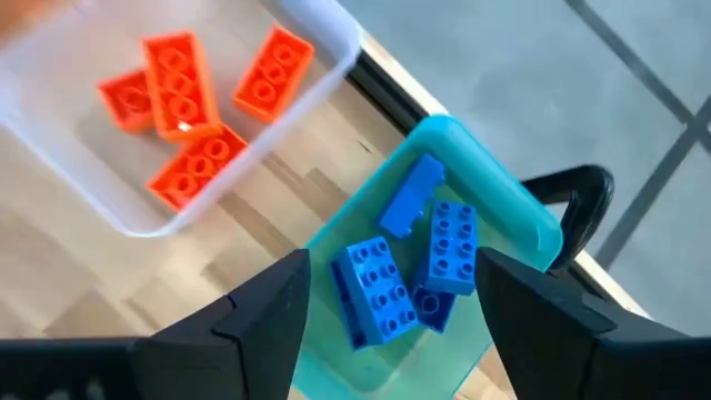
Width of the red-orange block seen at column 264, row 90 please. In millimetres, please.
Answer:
Something like 36 mm.
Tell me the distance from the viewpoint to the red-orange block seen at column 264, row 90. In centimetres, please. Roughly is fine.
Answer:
About 26 cm.
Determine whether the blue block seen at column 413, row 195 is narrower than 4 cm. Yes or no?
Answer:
Yes.
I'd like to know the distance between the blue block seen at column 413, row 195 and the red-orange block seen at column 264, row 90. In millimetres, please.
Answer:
It's about 132 mm.
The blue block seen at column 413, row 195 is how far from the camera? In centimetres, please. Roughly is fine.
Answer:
Close to 26 cm.
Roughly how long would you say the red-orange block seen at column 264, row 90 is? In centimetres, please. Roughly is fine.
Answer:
It's 7 cm long.
